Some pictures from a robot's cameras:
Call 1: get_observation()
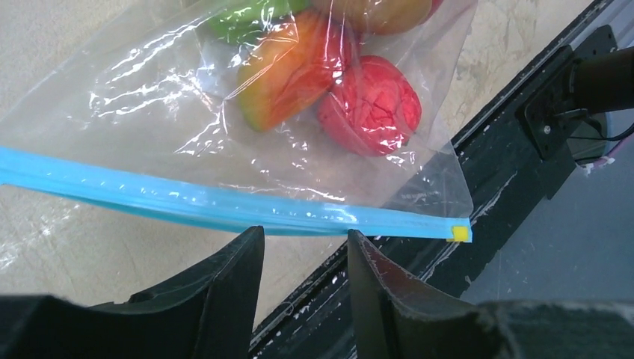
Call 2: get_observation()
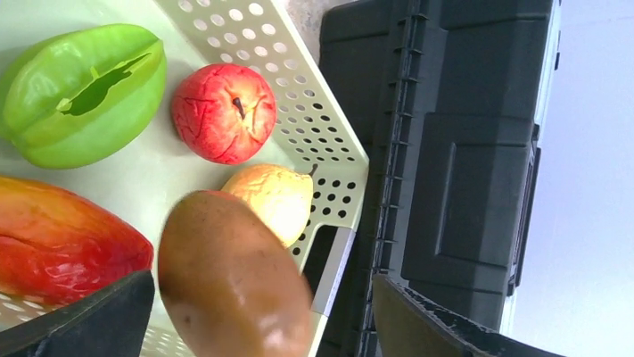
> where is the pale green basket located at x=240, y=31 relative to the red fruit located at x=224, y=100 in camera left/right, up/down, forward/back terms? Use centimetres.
right: 0.8 cm, up: 5.0 cm and forward: 1.7 cm
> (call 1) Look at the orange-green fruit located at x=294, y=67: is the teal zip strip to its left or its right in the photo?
left
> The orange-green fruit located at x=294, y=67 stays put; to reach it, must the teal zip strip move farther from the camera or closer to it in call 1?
farther
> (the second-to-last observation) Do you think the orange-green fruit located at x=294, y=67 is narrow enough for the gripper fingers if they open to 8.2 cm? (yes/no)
yes
